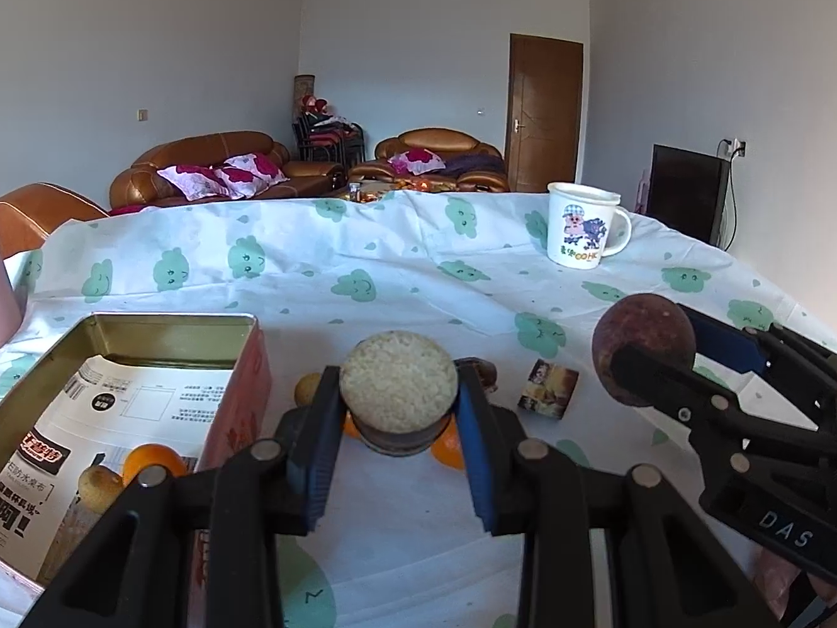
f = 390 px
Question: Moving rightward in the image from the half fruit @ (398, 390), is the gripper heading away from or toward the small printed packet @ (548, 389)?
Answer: Toward.

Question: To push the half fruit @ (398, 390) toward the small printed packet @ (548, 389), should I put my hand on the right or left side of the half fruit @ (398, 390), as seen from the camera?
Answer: Left.

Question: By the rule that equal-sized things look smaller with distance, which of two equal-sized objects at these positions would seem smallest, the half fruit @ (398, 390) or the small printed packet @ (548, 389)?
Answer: The small printed packet.

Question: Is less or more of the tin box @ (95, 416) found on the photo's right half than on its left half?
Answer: Less.

